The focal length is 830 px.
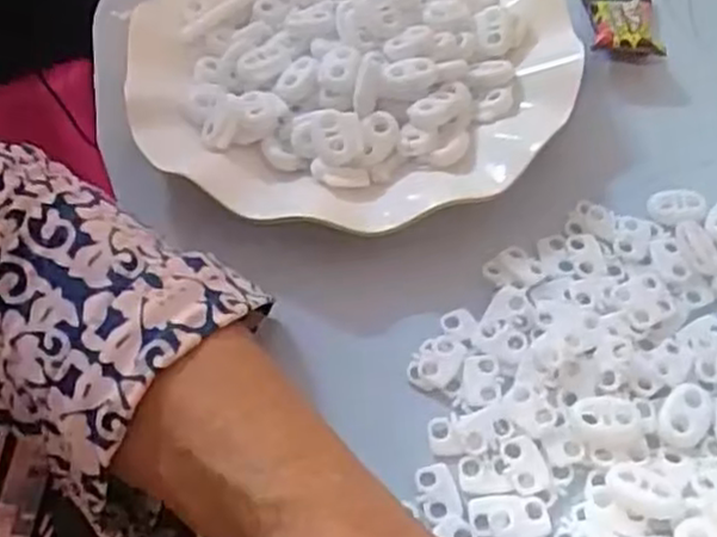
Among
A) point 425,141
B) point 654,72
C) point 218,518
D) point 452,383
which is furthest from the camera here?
point 654,72

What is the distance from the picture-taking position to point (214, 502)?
224 millimetres

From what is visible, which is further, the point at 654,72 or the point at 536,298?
the point at 654,72

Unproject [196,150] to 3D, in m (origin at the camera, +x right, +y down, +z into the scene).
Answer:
(-0.063, -0.046, 0.324)

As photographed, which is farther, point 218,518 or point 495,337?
point 495,337

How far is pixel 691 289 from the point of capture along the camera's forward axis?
0.297 m

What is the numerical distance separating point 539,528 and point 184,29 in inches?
9.53

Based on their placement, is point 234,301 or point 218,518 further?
point 234,301

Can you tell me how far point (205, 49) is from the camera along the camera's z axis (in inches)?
13.90

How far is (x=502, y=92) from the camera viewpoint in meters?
0.336

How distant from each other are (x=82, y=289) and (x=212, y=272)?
0.040 meters

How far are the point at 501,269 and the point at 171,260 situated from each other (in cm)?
11.9

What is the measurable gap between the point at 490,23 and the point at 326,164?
0.102 m

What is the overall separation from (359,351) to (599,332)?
0.083m

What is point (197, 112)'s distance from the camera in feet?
1.083

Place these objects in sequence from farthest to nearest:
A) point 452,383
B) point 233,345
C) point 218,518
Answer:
point 452,383, point 233,345, point 218,518

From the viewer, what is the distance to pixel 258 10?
1.189ft

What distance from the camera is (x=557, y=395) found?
10.79 inches

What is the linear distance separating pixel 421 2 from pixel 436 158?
0.083 meters

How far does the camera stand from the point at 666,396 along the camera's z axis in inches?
10.76

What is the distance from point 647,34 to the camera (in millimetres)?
353

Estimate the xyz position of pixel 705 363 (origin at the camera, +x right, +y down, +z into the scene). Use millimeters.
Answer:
(116, 32, 279)

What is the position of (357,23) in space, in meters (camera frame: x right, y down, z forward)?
(-0.001, -0.103, 0.344)
